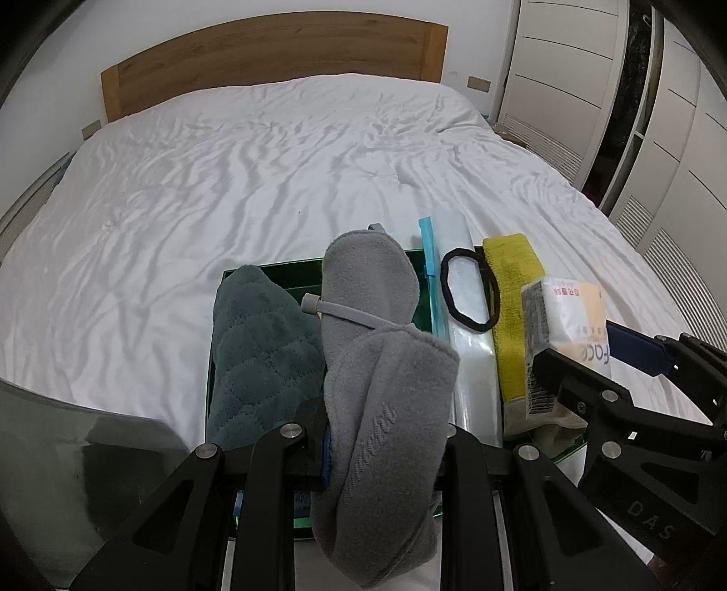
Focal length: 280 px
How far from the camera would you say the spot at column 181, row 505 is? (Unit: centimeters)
5.0 cm
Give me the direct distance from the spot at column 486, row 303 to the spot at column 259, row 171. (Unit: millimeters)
401 mm
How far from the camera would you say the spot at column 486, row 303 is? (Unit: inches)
7.7 in
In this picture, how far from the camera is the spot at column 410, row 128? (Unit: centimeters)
58.1 cm
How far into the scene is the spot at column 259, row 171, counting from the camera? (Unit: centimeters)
40.0 cm
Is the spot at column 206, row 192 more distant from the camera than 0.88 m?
no
